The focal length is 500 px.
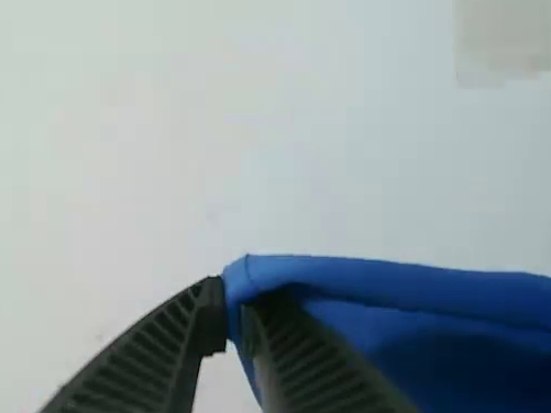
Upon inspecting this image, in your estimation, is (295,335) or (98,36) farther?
(98,36)

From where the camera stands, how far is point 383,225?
0.308 meters

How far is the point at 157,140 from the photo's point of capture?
323mm

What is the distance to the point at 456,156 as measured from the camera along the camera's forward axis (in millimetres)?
307

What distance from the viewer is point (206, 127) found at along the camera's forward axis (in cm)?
32.1

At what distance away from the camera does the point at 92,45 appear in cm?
32.7

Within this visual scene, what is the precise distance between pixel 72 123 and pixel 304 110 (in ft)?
0.504

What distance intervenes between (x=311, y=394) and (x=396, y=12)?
280 mm

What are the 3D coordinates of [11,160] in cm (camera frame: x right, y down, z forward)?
(-17.7, -3.1, 32.8)

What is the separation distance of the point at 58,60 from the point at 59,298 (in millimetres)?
157

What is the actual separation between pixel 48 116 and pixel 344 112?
0.195m

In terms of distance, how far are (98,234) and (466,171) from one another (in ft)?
0.770

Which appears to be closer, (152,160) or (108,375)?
(108,375)

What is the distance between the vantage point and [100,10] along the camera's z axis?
0.328 metres

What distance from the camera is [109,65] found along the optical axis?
12.83 inches

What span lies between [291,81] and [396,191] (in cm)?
9.5

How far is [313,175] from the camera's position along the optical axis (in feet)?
1.014

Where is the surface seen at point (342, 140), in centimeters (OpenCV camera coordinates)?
(4.2, -4.2, 31.3)

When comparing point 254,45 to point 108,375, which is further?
point 254,45

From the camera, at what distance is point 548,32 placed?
0.309m

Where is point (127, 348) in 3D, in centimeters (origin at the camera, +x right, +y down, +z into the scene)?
(-3.0, 2.9, 10.1)
